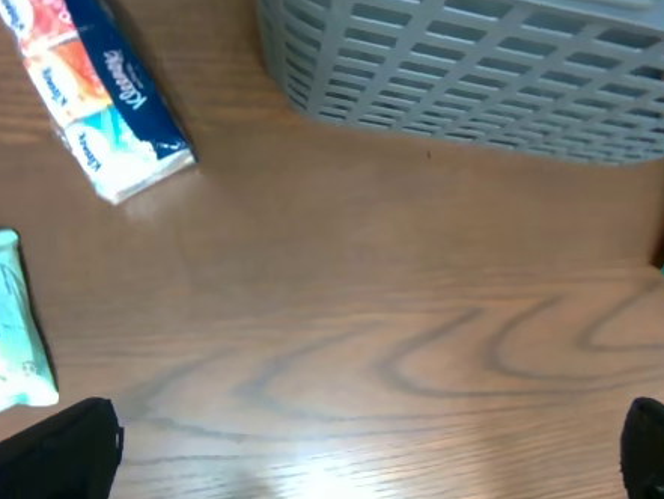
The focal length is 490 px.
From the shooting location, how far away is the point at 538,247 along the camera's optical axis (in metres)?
0.456

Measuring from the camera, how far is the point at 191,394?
1.284 ft

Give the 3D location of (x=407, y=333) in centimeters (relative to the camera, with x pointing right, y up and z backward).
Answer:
(6.6, -7.4, -42.6)

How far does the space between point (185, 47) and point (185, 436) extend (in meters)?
0.320

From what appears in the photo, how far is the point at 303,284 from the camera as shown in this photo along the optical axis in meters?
0.415

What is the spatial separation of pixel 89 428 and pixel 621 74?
276 millimetres

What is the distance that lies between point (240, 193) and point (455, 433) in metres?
0.279

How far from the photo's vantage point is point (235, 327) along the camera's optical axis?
1.320 feet

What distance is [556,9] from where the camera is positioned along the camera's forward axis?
0.170 meters

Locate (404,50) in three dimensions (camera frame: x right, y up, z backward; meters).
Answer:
(0.037, 0.101, -0.248)

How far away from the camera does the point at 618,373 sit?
1.502ft

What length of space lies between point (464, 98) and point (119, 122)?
235 millimetres

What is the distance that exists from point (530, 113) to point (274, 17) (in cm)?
17.4

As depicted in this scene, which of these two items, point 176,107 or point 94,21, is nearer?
point 94,21

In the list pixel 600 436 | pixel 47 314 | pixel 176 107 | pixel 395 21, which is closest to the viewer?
pixel 395 21

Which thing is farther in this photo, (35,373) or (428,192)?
(428,192)

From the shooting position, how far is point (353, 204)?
16.92 inches

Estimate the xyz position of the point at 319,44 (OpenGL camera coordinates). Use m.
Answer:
(-0.006, 0.107, -0.255)

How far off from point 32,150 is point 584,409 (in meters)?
0.528

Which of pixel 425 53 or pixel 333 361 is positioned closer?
pixel 425 53

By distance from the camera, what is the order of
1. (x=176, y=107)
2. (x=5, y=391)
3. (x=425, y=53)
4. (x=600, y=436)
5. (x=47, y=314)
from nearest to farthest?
1. (x=425, y=53)
2. (x=5, y=391)
3. (x=47, y=314)
4. (x=176, y=107)
5. (x=600, y=436)

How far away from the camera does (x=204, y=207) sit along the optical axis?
408 mm

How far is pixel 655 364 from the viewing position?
46.6cm
